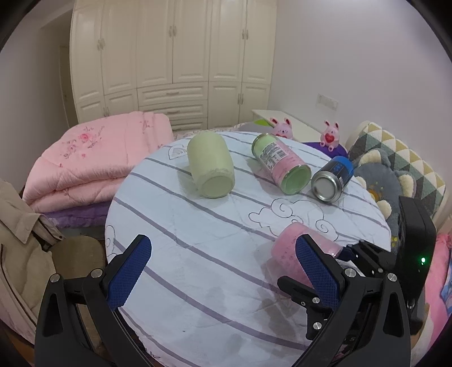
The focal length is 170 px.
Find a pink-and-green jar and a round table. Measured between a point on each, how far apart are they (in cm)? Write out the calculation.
Pink-and-green jar: at (282, 163), depth ≈ 28.2 cm
Round table: at (197, 254), depth ≈ 20.2 cm
Difference across the image ≈ 18.0 cm
Depth difference = 28.2 − 20.2 = 8.0 cm
Distance = √(difference across the image² + depth difference²) = √(18.0² + 8.0²) = 19.7 cm
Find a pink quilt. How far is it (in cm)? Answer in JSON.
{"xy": [93, 157], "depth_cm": 65.0}
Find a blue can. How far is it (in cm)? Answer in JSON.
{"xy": [333, 177], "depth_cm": 25.5}
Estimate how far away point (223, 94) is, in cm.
182.9
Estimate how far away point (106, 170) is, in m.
0.64
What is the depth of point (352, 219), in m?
0.25
